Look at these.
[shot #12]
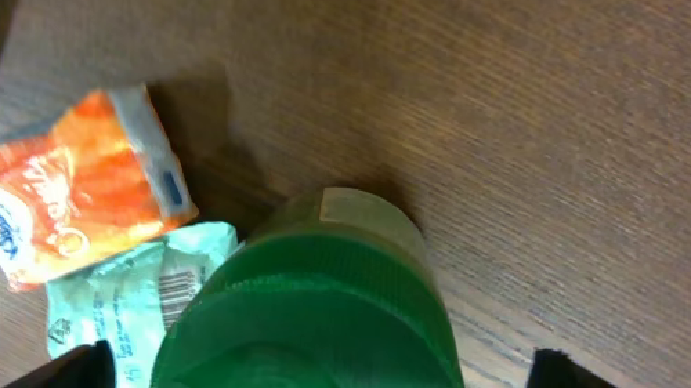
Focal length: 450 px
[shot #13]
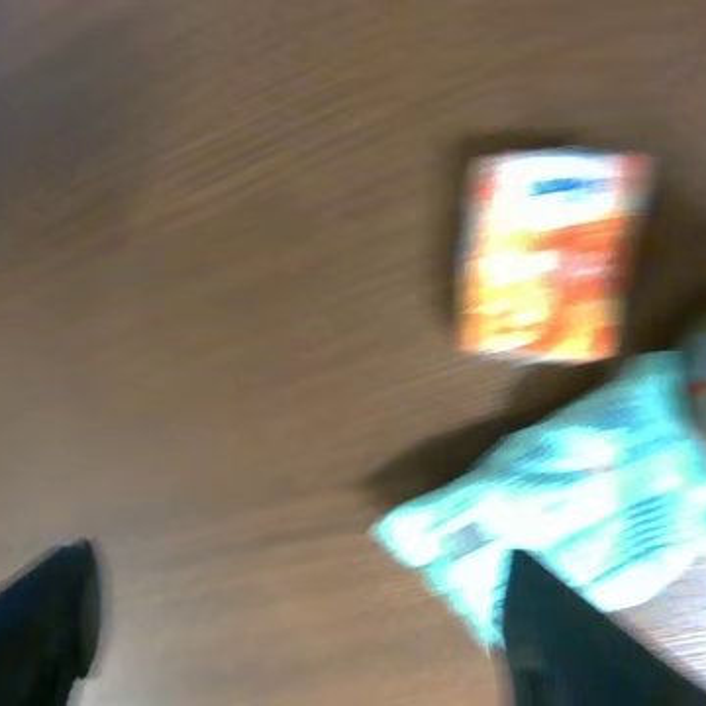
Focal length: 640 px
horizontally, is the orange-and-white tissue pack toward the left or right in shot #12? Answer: left
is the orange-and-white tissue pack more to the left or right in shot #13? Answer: right
